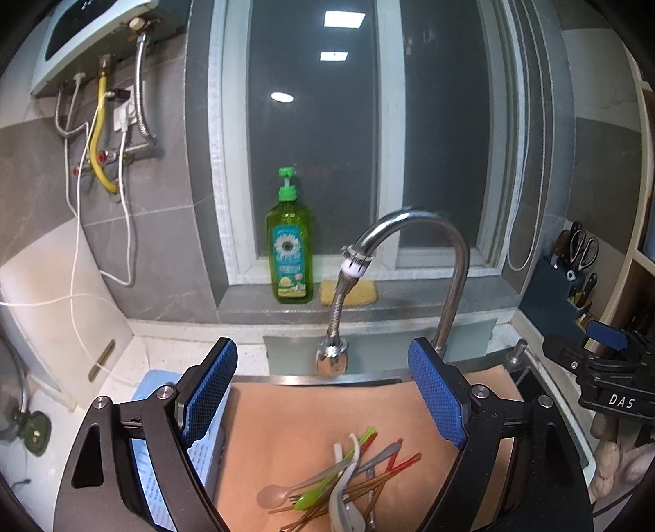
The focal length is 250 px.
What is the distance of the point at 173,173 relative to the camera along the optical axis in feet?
1.231

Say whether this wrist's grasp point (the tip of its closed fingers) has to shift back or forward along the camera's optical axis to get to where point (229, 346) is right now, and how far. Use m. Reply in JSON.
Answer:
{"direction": "back", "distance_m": 0.026}

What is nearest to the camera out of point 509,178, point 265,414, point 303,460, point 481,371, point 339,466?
point 339,466

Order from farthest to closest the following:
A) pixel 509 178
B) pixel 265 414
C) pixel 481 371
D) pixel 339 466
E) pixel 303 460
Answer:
pixel 509 178 → pixel 481 371 → pixel 265 414 → pixel 303 460 → pixel 339 466

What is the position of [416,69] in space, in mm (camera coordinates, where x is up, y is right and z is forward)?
(462, 212, 405)

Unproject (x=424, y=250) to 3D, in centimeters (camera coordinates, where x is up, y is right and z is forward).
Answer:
(6.2, 28.1, 66.1)

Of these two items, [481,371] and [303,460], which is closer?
[303,460]

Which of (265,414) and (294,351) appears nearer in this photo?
(265,414)

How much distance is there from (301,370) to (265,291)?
0.217 m

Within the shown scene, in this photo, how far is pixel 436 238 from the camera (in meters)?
0.638

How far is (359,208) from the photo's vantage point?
0.569 m

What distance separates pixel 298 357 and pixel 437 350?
0.257 m

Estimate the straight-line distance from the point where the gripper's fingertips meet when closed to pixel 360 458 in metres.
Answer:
0.291

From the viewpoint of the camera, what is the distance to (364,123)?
47.3cm

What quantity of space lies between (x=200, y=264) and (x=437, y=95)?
25.65 inches

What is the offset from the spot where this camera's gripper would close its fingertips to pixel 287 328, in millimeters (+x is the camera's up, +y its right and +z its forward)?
(-88, -79, 408)

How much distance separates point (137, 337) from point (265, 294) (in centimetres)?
39.3

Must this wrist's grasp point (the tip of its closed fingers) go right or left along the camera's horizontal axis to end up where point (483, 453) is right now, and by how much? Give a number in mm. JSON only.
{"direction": "right", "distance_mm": 43}

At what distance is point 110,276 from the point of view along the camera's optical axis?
45.7 centimetres

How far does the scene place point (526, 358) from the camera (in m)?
0.449

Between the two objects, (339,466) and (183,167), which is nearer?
(339,466)

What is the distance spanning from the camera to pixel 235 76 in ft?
1.292

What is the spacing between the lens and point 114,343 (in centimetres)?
45.4

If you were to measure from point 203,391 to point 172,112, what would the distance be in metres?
0.464

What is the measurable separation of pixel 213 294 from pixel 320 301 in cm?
23.5

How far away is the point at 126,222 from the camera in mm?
406

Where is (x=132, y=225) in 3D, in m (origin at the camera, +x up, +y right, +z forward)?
(0.098, -0.401, 0.411)
